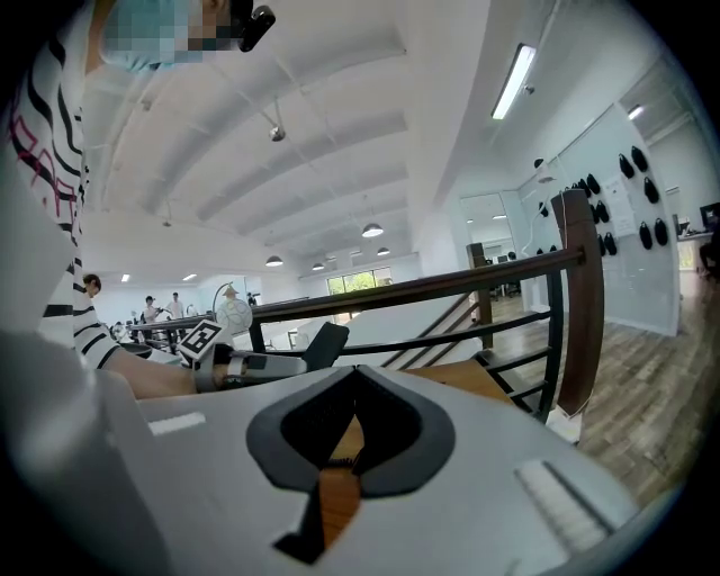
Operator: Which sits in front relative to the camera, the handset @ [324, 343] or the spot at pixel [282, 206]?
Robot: the handset @ [324, 343]
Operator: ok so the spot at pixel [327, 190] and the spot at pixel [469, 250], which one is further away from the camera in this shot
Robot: the spot at pixel [327, 190]
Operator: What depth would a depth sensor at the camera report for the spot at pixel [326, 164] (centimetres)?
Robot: 322 cm
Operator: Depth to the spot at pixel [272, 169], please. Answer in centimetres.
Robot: 302 cm
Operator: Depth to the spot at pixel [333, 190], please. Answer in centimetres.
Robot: 412 cm
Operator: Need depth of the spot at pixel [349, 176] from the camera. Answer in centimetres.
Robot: 369 cm
